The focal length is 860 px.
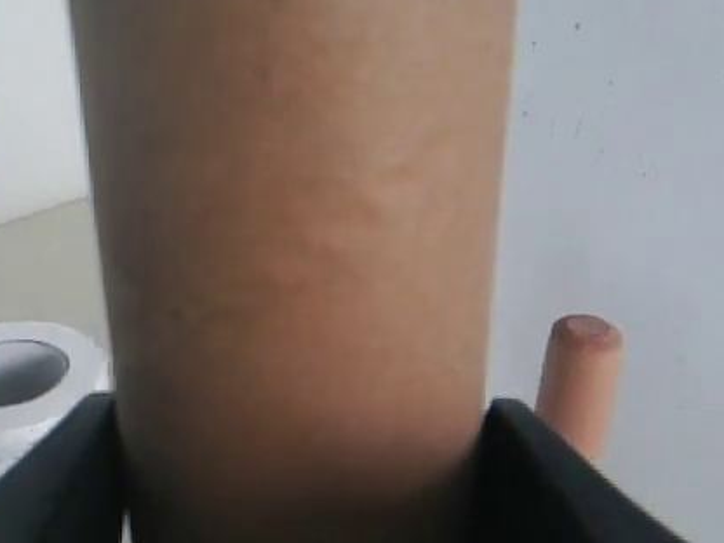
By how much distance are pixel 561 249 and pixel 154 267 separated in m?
0.550

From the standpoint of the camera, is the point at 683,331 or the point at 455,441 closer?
the point at 455,441

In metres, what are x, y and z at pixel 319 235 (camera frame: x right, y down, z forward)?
(-0.004, -0.003, 0.083)

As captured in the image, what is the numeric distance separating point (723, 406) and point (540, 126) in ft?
0.701

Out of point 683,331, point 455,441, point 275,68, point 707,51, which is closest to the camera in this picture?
point 275,68

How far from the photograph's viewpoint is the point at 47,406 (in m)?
0.382

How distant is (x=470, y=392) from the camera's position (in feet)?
0.342

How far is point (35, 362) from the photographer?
1.388 ft

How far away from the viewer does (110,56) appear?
0.081 metres

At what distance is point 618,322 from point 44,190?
0.682 m

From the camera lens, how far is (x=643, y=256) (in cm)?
56.8

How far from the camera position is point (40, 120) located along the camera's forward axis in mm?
946

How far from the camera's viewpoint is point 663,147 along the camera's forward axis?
53.4 cm

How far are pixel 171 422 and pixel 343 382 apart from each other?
0.066 ft

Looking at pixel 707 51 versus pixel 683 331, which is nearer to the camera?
pixel 707 51

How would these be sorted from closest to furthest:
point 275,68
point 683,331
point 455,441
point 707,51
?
point 275,68, point 455,441, point 707,51, point 683,331

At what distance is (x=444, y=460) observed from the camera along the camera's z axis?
102mm

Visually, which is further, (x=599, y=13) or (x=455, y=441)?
(x=599, y=13)

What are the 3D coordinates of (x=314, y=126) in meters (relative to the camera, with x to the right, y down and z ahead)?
(-0.004, -0.013, 0.078)

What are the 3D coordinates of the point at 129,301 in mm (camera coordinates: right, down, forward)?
(-25, 3, 92)

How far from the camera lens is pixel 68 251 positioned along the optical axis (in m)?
0.992

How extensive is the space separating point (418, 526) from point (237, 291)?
37 millimetres

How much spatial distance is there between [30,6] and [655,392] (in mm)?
719
